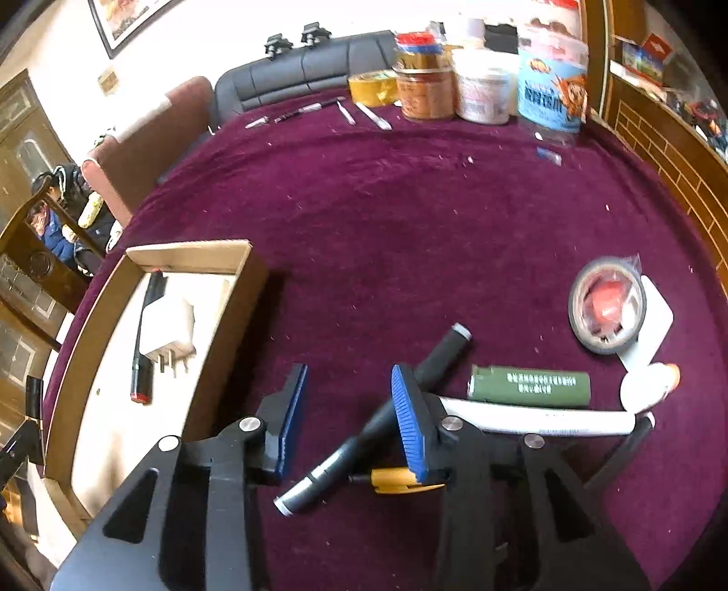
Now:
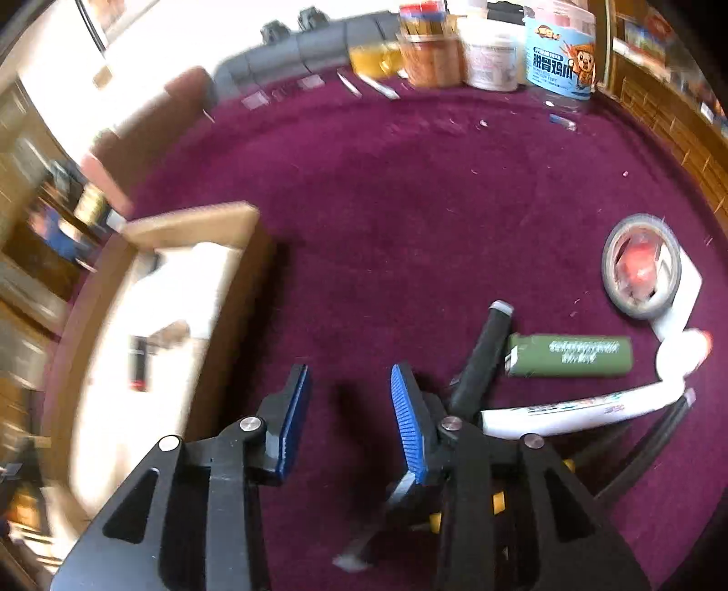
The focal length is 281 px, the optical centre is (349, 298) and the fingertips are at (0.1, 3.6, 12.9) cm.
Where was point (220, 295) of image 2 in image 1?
[217, 318]
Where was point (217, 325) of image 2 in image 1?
[212, 345]
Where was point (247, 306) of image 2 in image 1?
[242, 330]
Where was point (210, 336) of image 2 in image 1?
[206, 355]
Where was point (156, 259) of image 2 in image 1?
[159, 280]
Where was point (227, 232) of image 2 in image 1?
[226, 262]
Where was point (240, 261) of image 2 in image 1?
[237, 288]
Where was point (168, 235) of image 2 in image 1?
[172, 260]
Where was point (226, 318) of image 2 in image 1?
[221, 340]
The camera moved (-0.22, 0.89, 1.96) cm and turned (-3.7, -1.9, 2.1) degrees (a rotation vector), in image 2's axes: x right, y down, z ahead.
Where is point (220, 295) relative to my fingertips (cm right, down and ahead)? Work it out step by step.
Same point in image 1: (217, 318)
Lens distortion: too large to triangulate
Depth by eye ~ 14.4 cm
Right of the camera ~ -7.1 cm
Down from the camera ~ -0.2 cm
Offset = (right, down, depth) - fingertips = (-7.1, -0.2, 14.4) - (0.1, 3.6, 12.9) = (-7.2, -3.8, 1.5) cm
Between the fingers? no
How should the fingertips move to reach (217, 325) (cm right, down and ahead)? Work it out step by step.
Same point in image 1: (212, 345)
Lens distortion: too large to triangulate
Depth by eye ~ 14.2 cm
Right of the camera ~ -7.2 cm
Down from the camera ~ 1.5 cm
Offset = (right, down, depth) - fingertips = (-7.2, 1.5, 14.2) - (0.1, 3.6, 12.9) = (-7.3, -2.1, 1.3) cm
Between the fingers? no
